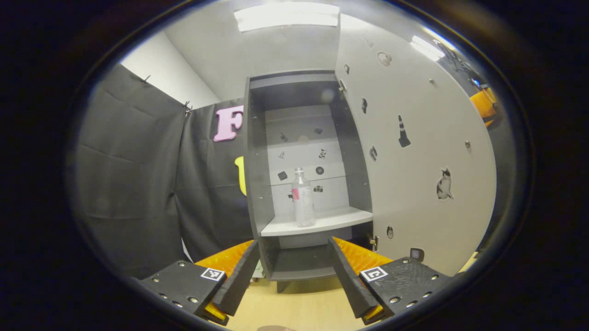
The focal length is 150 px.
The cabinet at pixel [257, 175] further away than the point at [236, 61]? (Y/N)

N.

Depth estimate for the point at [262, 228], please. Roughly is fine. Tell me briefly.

The depth is 41 cm.

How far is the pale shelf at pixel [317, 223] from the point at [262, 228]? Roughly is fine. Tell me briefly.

~18 cm

